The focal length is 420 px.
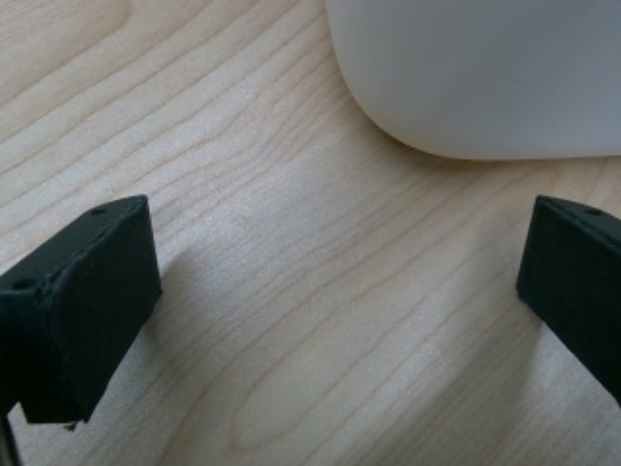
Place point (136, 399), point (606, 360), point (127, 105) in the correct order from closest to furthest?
point (606, 360) → point (136, 399) → point (127, 105)

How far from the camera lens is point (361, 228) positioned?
0.116m

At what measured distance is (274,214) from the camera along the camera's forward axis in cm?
11.5

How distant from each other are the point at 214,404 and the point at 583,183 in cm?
12.2

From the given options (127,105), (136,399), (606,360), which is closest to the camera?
(606,360)

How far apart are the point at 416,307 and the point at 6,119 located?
12.6 cm

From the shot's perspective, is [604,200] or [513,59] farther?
[604,200]

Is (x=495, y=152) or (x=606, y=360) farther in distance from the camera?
(x=495, y=152)

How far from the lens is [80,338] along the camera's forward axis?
6.5cm

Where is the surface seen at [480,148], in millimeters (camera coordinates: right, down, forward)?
(42, -21, 103)

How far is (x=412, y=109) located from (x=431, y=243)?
0.122ft

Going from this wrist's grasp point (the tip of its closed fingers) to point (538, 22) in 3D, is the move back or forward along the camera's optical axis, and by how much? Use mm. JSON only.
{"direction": "back", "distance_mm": 36}

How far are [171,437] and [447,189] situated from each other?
0.316ft

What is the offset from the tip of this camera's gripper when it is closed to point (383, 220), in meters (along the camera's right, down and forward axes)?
(0.015, 0.001, 0.009)

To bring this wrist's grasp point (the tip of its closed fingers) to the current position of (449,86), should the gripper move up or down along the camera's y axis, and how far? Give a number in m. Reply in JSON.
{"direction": "up", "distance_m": 0.026}

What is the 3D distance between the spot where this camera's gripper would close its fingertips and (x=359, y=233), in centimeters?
1.2

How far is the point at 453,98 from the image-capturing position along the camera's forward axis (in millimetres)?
90

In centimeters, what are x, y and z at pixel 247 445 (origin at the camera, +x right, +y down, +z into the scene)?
(-1.5, 4.9, 9.7)

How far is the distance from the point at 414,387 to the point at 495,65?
2.93 inches

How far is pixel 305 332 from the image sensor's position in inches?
4.17

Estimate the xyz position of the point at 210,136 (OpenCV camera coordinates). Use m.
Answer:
(-0.029, -0.028, 0.121)

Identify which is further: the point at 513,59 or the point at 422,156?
the point at 422,156

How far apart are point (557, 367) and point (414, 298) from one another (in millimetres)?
41

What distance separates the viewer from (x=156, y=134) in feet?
0.396

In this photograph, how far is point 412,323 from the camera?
0.108 meters

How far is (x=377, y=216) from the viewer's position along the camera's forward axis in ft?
0.384

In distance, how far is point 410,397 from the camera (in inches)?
4.03
